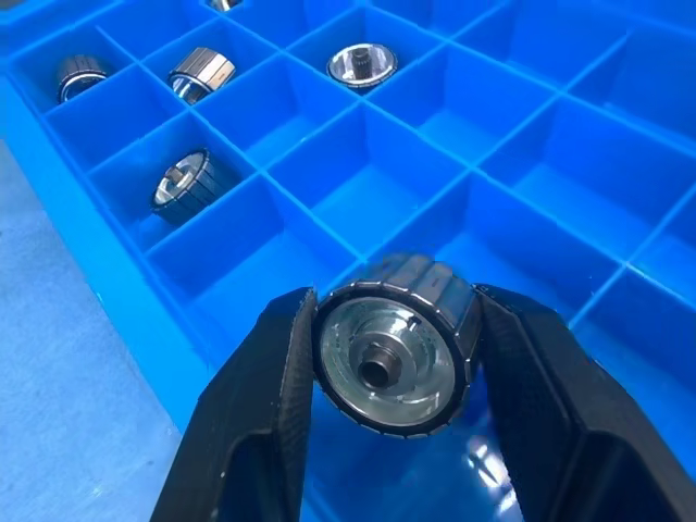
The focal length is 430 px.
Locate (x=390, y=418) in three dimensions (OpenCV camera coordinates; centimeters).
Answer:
(0.9, 3.2, 8.9)

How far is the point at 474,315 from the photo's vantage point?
8.8 centimetres

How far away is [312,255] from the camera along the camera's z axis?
6.70 inches

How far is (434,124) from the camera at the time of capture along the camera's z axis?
0.662 feet

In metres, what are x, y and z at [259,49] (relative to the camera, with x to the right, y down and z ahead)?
(-0.043, -0.103, 0.203)

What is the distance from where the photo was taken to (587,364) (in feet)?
0.210

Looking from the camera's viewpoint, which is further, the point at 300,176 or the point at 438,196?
the point at 300,176

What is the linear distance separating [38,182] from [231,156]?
66 mm

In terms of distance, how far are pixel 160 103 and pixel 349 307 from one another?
166 millimetres

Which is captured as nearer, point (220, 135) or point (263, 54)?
point (220, 135)

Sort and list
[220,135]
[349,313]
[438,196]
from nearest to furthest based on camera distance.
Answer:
[349,313] → [438,196] → [220,135]

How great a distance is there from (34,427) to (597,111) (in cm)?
23.9

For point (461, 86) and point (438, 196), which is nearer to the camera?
point (438, 196)

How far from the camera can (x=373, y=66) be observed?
0.654 ft

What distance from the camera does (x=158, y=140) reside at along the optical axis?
0.568 ft

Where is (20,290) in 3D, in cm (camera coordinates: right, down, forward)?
(-15.2, 1.2, 19.4)

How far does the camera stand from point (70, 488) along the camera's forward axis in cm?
14.6

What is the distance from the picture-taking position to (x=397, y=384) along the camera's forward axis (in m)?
0.087

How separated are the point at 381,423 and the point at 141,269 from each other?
7.9 centimetres

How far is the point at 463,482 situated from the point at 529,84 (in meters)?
0.143

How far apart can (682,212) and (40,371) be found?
25.0cm

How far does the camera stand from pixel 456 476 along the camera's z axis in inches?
4.69

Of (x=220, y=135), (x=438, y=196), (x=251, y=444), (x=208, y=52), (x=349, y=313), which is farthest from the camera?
(x=208, y=52)
